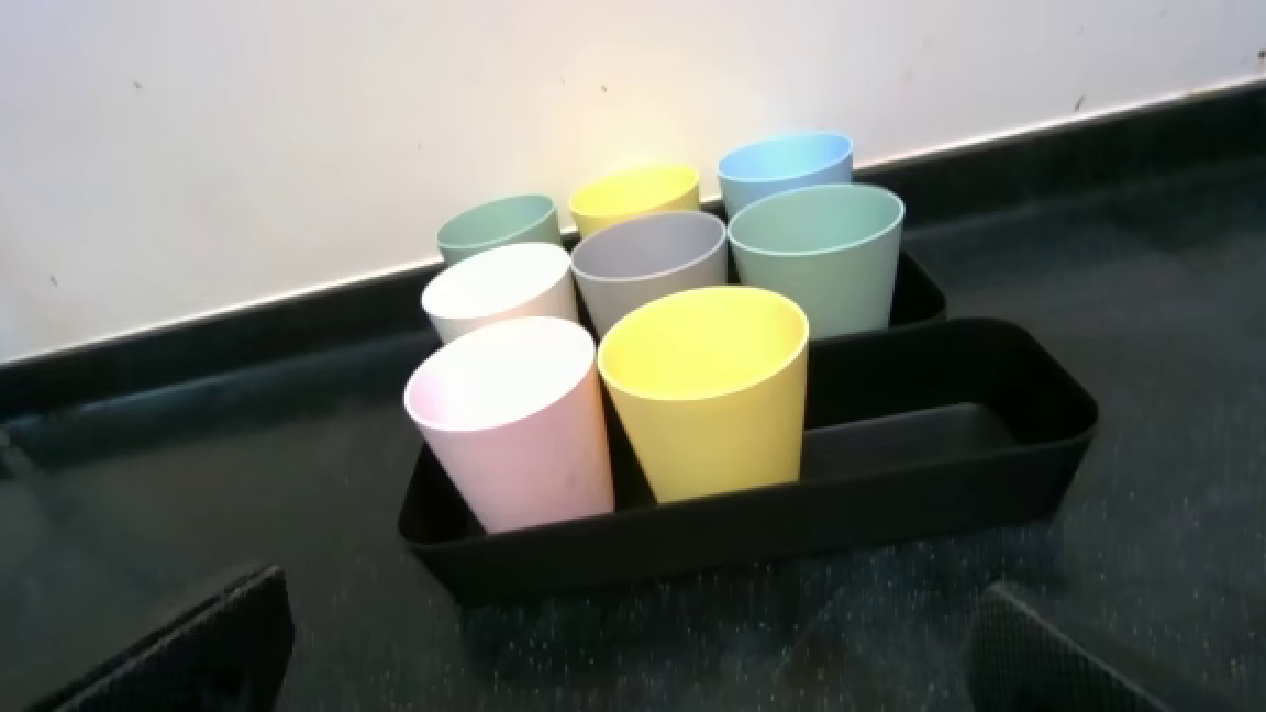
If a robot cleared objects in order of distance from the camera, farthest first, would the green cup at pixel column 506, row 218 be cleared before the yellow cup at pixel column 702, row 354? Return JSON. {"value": "yes"}
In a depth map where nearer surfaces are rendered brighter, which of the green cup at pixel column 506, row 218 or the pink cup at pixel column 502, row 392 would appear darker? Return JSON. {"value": "the green cup"}
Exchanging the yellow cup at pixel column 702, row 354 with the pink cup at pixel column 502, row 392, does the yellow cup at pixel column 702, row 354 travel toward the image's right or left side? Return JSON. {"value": "left"}
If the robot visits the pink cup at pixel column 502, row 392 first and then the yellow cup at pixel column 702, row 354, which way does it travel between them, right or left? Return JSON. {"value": "right"}
